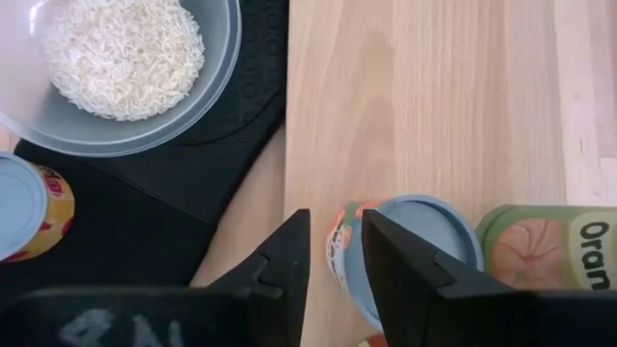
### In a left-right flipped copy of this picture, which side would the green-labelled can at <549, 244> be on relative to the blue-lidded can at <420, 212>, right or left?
left

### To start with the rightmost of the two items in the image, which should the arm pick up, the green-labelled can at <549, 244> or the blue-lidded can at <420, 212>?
the green-labelled can

